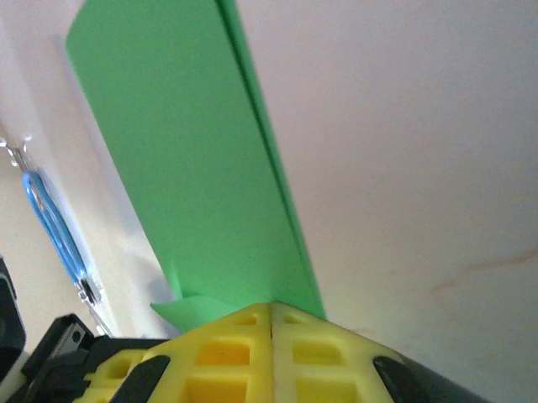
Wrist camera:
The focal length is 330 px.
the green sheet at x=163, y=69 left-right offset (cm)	3 left
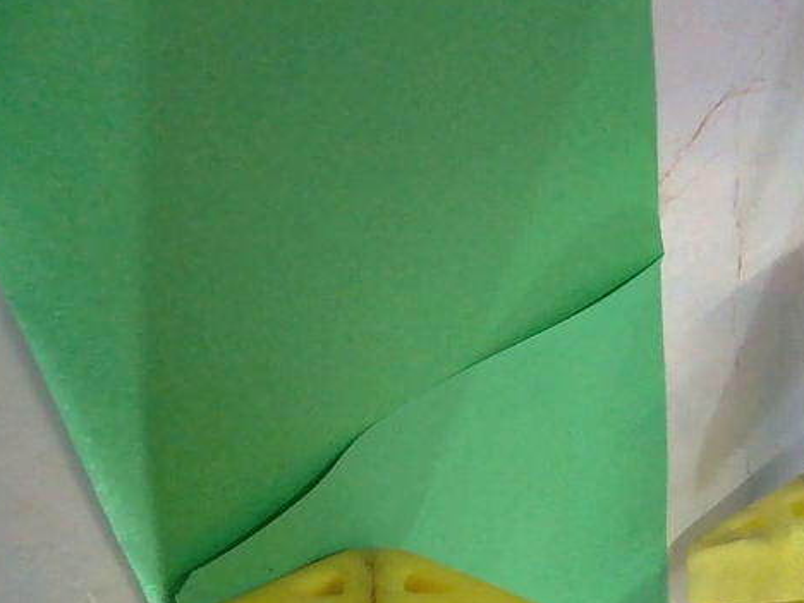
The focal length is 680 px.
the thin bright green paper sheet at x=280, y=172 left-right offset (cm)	1 left
